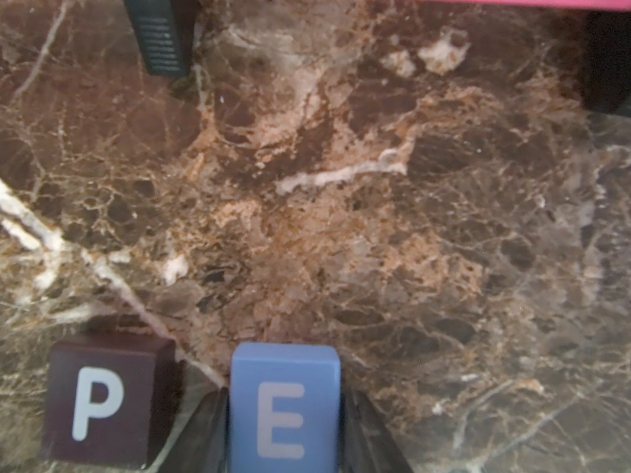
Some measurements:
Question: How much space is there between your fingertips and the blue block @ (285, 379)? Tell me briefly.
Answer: Measured from the fingertips, the blue block @ (285, 379) is 1.3 cm away.

